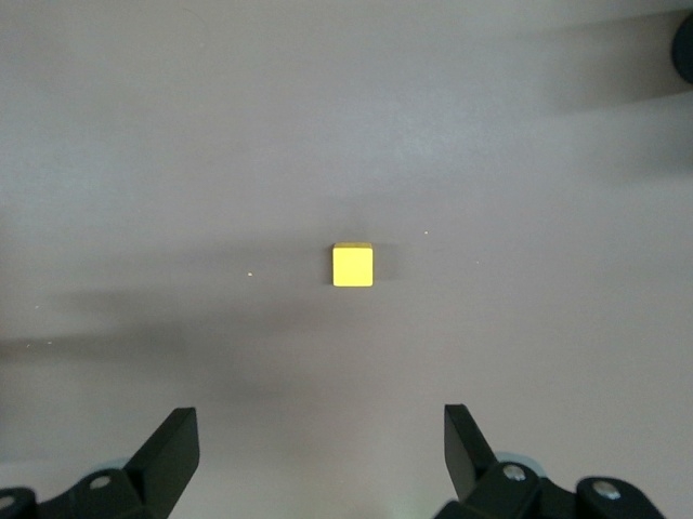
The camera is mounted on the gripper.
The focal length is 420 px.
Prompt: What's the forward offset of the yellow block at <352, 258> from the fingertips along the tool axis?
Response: 366 mm

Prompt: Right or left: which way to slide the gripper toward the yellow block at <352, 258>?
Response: right

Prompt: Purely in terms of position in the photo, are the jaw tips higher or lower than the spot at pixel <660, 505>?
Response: higher

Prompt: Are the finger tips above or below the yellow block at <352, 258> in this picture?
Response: below

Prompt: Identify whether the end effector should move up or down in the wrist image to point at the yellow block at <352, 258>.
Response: up

